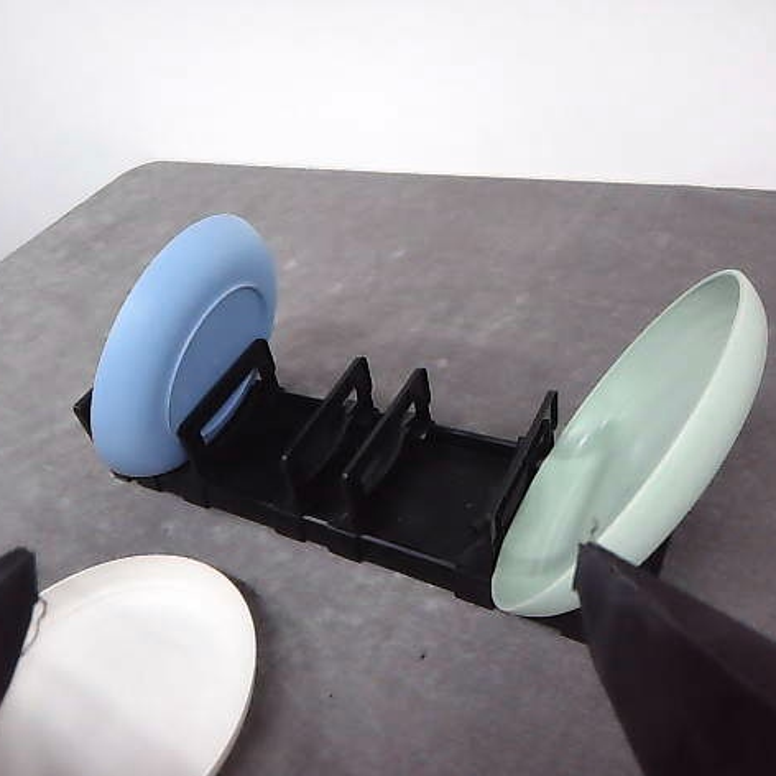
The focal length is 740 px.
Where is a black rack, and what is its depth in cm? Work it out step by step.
Location: (408, 494)
Endpoints: (211, 390), (520, 499)
Apparent span = sqrt((520 - 211)^2 + (499 - 390)^2) = 328 px
Real span ≈ 22.4 cm
Distance from the camera = focal length * real span / apparent span = 740 * 22.4 / 328 = 50.5 cm
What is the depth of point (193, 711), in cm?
42.8
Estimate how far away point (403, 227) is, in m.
0.776
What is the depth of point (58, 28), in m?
1.031
